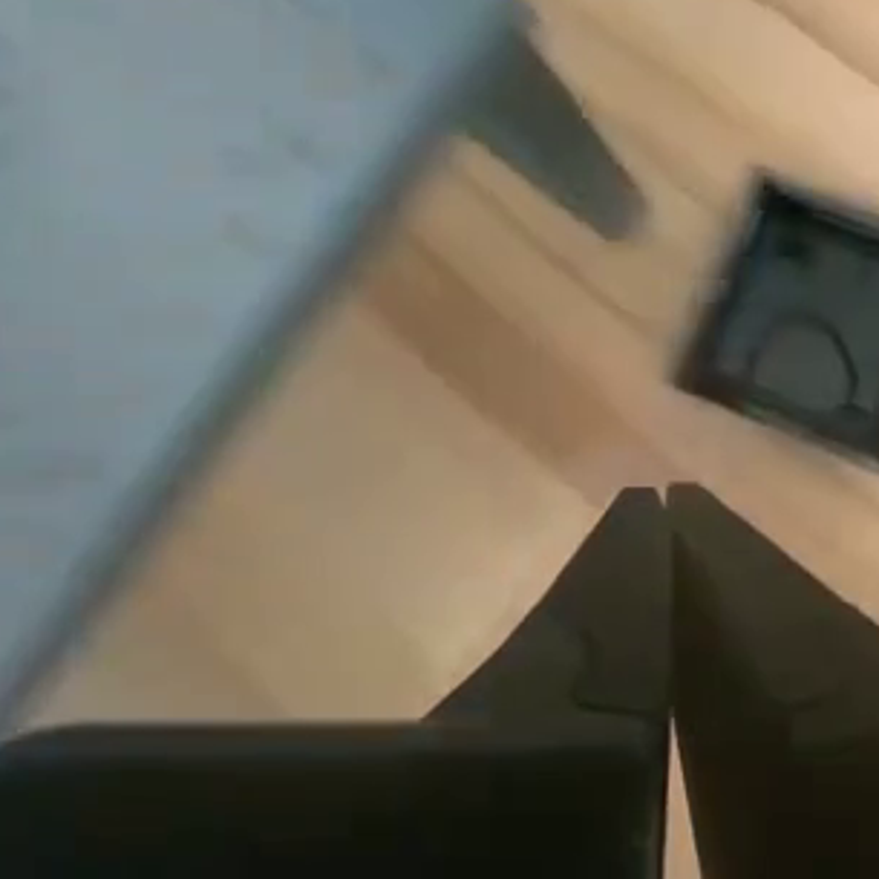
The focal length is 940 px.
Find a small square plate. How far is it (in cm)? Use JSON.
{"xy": [819, 318], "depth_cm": 25.3}
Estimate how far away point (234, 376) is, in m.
0.14
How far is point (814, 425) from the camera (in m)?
0.25
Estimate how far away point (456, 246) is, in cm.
28.6
